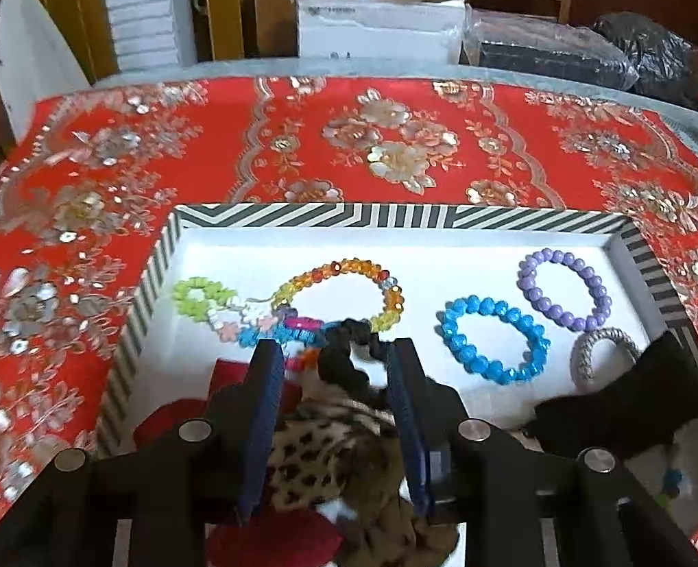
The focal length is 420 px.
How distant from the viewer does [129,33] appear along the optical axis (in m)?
0.84

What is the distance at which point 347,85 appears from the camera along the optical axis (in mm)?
437

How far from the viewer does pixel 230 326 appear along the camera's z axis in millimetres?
238

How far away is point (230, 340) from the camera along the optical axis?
233mm

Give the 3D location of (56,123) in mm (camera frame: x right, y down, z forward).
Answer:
(-358, -186, 396)

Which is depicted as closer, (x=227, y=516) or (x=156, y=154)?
(x=227, y=516)

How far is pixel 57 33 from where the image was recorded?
0.68 metres

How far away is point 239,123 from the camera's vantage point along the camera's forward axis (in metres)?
0.39

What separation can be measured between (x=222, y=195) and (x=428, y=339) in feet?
0.64

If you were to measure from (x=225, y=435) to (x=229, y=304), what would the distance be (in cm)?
17.0

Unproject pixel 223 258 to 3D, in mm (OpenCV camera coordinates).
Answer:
(-83, -15, 269)

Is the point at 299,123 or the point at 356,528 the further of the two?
the point at 299,123

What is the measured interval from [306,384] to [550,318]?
0.531 ft

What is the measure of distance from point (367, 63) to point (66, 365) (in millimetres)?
492

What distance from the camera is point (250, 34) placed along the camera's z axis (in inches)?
35.27

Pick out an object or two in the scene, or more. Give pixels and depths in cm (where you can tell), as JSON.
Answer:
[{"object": "orange bead bracelet", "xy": [347, 293]}, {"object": "silver bangle", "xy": [601, 348]}, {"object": "striped tray", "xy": [392, 216], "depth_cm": 26.6}, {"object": "red tablecloth", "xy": [15, 304], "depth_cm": 23.8}, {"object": "black beaded bracelet", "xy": [361, 352]}, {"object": "purple bracelet", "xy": [563, 288]}]

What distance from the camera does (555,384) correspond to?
0.725 ft

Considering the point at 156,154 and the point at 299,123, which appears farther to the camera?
the point at 299,123
